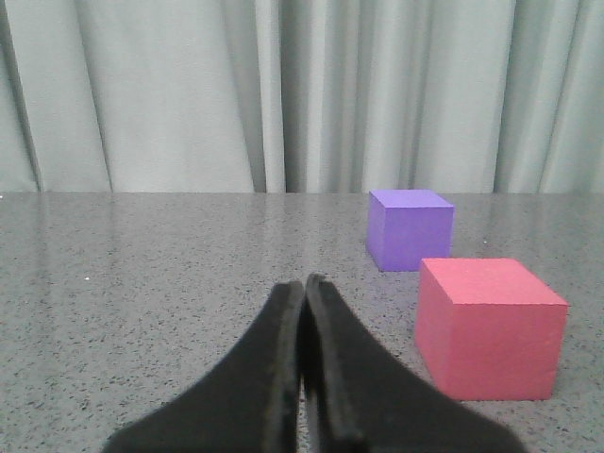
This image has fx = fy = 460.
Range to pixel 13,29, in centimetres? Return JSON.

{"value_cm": 56.7}

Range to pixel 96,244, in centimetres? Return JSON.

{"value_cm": 46.2}

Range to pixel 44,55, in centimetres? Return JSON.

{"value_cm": 58.1}

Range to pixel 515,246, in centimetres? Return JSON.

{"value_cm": 47.6}

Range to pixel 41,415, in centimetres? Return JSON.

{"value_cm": 23.6}

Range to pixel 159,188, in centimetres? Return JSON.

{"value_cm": 65.9}

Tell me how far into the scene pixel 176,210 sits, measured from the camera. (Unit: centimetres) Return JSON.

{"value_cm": 57.0}

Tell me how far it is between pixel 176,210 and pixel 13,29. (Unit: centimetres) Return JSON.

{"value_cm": 29.6}

